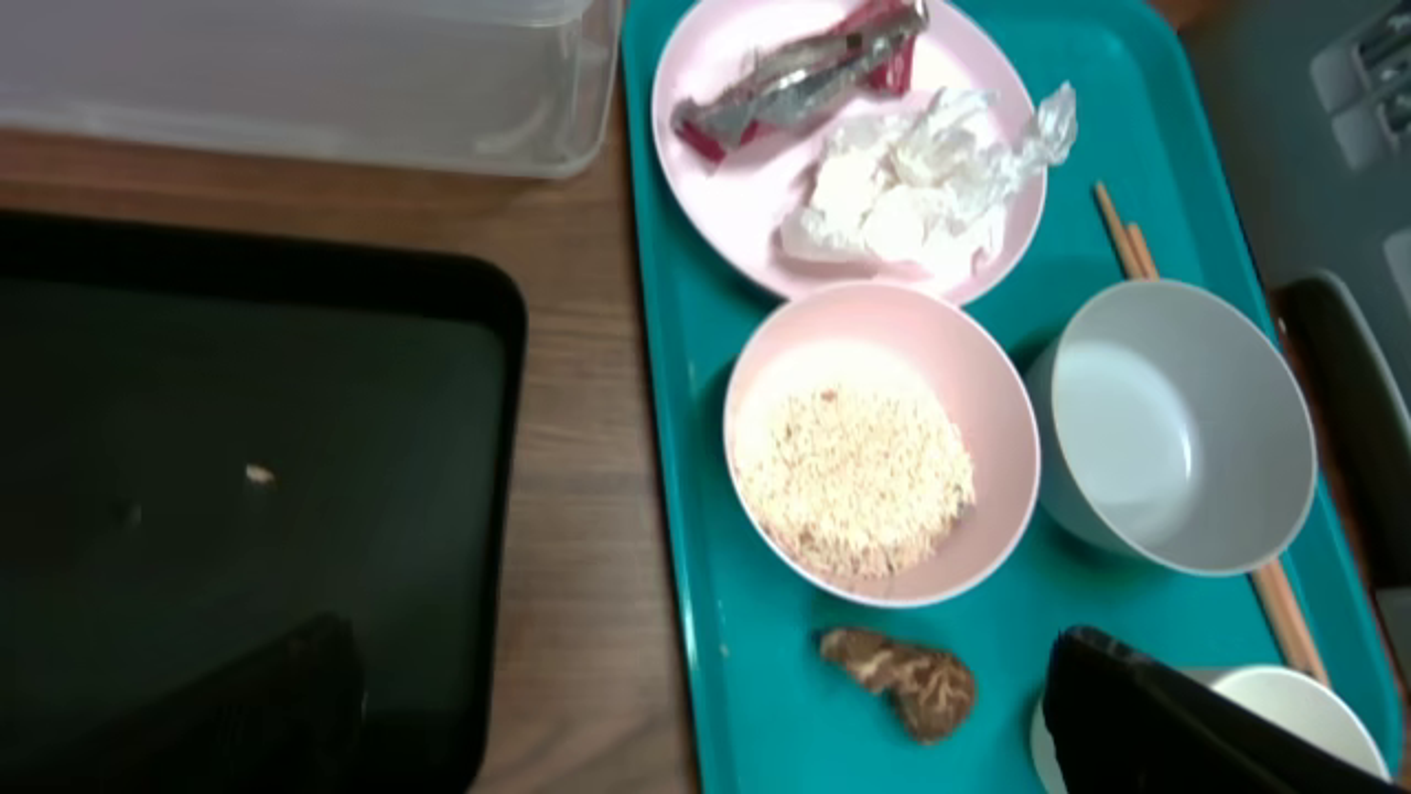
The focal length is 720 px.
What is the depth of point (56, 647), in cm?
23.8
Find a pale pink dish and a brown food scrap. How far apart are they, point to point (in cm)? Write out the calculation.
Pale pink dish: at (737, 197), depth ≈ 32.2 cm
Brown food scrap: at (922, 676), depth ≈ 25.6 cm
Gap across the image ≈ 20.0 cm
Depth gap = 32.2 - 25.6 = 6.6 cm
Distance = √(gap across the image² + depth gap²) = √(20.0² + 6.6²) = 21.1 cm
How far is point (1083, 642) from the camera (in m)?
0.087
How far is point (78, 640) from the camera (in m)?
0.240
